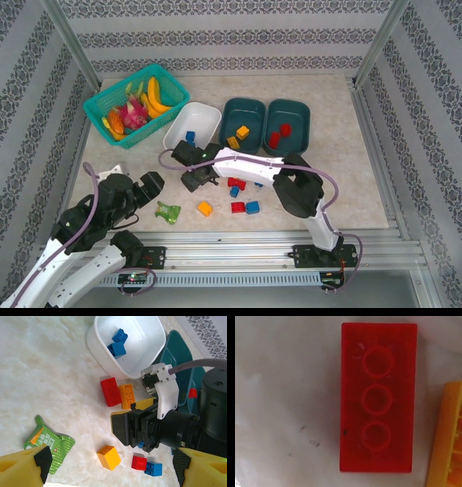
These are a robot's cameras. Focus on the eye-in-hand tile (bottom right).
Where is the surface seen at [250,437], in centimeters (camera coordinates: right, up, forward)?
(-5.1, -1.9, 13.9)

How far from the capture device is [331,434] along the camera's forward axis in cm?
14.1

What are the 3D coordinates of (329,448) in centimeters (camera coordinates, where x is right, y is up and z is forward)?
(-1.0, -2.4, 14.0)

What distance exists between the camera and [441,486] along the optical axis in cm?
12.2

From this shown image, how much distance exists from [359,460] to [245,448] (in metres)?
0.06

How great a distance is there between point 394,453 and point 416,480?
0.03 metres

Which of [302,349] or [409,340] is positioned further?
[302,349]

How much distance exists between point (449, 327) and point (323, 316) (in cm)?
6.3

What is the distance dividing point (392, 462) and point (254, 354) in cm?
8.6

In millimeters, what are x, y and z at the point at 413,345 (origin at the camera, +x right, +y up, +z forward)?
(27, 23, 120)

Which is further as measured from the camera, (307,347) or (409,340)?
(307,347)

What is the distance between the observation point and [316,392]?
0.14m

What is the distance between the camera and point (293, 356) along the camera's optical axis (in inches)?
5.49

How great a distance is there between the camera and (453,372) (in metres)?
0.14

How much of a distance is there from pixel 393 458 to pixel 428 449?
3.2 cm

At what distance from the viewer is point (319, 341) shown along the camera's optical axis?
0.14 metres

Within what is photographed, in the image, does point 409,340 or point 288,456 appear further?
point 288,456

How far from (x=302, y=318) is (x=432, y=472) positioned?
0.330ft

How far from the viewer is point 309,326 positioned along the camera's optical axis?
14.0 cm

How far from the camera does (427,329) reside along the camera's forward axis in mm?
142

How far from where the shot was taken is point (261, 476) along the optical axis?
5.47 inches
